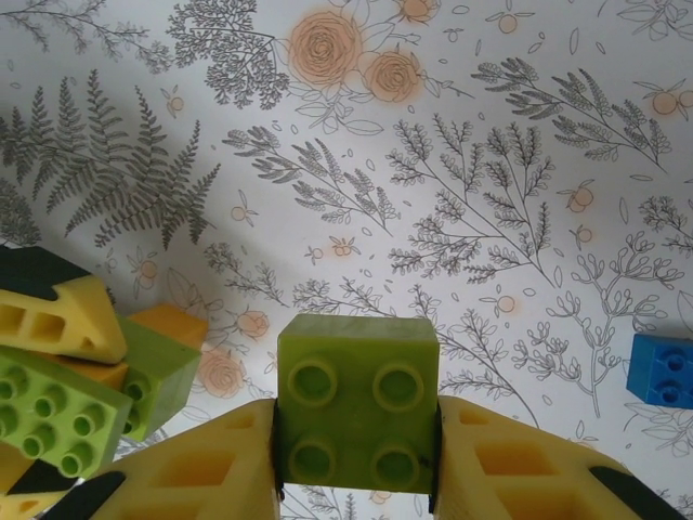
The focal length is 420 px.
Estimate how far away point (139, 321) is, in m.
0.232
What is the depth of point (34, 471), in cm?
17.7
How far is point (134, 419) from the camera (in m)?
0.172
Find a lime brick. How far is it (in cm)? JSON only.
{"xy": [162, 365], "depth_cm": 18.6}
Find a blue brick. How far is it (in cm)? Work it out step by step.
Pixel: (661, 373)
Edges: (658, 404), (666, 337)
Apparent size = √((666 − 658)² + (404 − 337)²) = 67 px
Physical size ≈ 3.3 cm
Distance from the camera = focal length × physical size ÷ apparent size = 420 × 3.3 ÷ 67 = 20.7 cm
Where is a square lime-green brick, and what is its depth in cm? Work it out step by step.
Pixel: (357, 376)
Edges: (279, 400), (437, 406)
Apparent size = √((437 − 279)² + (406 − 400)²) = 158 px
Physical size ≈ 3.1 cm
Distance from the camera = focal length × physical size ÷ apparent size = 420 × 3.1 ÷ 158 = 8.2 cm
